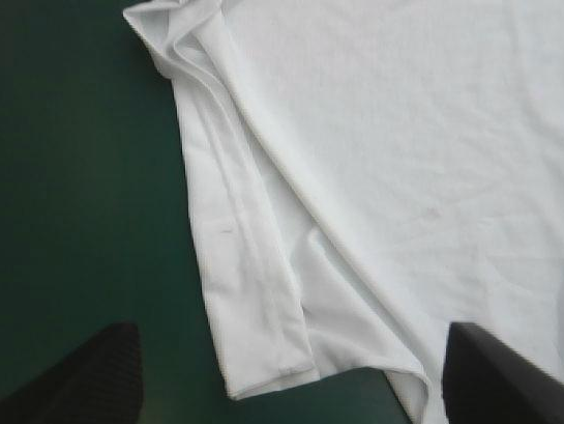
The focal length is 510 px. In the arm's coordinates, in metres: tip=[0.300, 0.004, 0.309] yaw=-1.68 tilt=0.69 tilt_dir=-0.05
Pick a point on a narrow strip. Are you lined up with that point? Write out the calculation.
Narrow strip: pixel (244, 270)
Spot straight below the gripper: (312, 383)
Gap right in the picture ≈ -0.045 m
Gap up in the picture ≈ 0.078 m
Picture right, in the arm's axes = (cos(yaw), sin(yaw)) = (cos(-1.68), sin(-1.68)) = (-0.109, -0.994)
Picture up, in the arm's axes = (-sin(yaw), cos(yaw)) = (0.994, -0.109)
Move = gap right × picture right + gap up × picture up = -0.045 × (-0.109, -0.994) + 0.078 × (0.994, -0.109) = (0.082, 0.036) m
Target = tip + move = (0.300, 0.004) + (0.082, 0.036) = (0.382, 0.040) m
Distance to move = √(0.082² + 0.036²) = 0.090 m
Lined up (within 0.02 m)? 0.090 ≥ 0.02, so no
